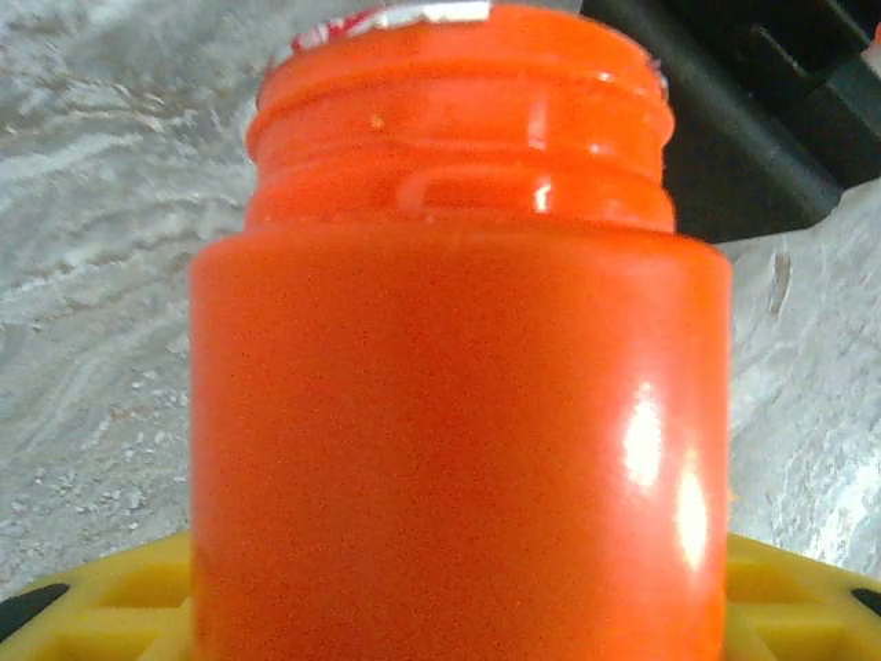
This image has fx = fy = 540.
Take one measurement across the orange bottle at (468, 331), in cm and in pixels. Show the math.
Actual size ~ 5.6 cm
Edge pixels: (192, 331), (727, 331)
Size in pixels = 727 - 192 = 535 px
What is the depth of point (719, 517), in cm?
5.5
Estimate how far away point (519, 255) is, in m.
0.047
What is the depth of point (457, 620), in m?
0.046
